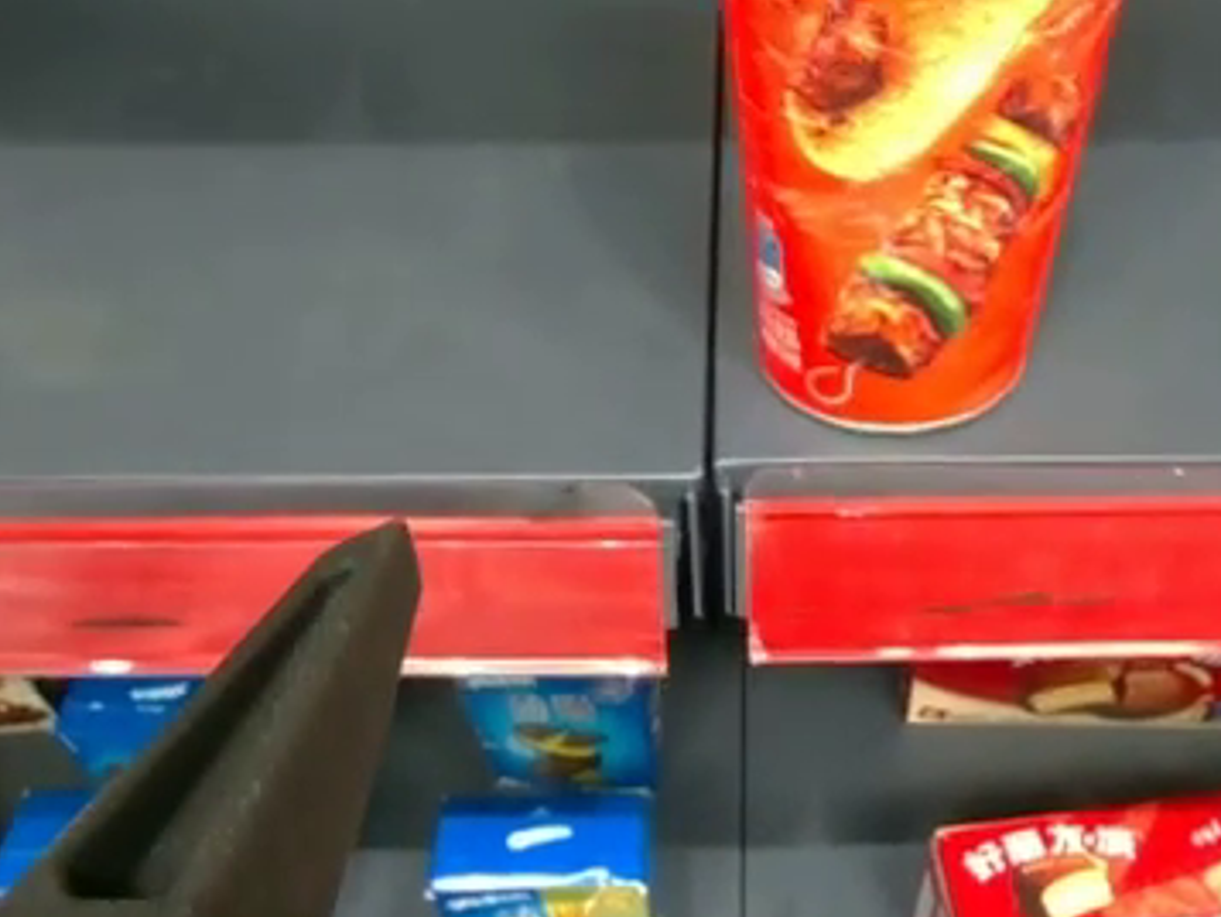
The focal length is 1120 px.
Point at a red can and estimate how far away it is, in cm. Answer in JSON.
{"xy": [921, 189], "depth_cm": 21.4}
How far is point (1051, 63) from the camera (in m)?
0.20
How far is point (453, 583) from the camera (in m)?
0.26
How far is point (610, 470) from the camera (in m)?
0.26
